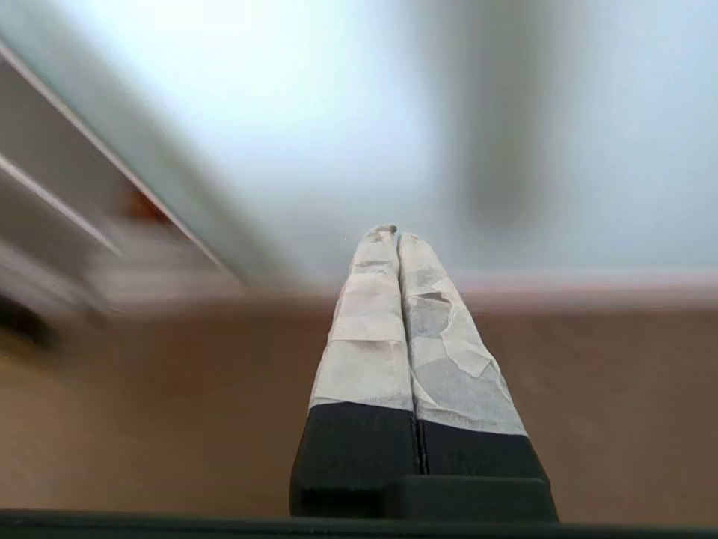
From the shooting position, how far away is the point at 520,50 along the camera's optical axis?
0.379 m

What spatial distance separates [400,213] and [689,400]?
477mm

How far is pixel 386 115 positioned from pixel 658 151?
0.260 m

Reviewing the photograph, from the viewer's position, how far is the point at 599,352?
27.98 inches

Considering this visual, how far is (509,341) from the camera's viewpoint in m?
0.744

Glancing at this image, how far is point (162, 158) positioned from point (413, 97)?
290 mm

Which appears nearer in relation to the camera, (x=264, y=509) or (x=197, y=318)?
(x=264, y=509)

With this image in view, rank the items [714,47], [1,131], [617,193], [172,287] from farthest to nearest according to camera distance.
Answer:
[172,287] → [1,131] → [617,193] → [714,47]

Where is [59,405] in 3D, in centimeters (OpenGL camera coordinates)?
(-54.6, -24.8, -86.1)

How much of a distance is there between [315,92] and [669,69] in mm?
288

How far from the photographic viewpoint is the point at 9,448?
2.769 ft

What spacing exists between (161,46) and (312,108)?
5.47 inches

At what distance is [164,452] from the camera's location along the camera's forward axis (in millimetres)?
784

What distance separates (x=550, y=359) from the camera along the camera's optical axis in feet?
2.366

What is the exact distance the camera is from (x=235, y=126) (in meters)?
0.482

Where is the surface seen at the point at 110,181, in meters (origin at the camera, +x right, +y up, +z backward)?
(-0.474, 0.168, -0.907)

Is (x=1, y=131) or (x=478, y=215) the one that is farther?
(x=1, y=131)

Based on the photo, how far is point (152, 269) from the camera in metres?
0.861

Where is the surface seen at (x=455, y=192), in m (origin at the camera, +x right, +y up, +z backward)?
(0.108, 0.087, -0.544)

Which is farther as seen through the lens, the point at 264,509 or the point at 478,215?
the point at 264,509

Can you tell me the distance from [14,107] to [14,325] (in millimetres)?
413

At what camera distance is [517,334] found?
2.447 ft

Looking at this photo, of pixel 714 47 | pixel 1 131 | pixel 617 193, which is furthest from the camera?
pixel 1 131
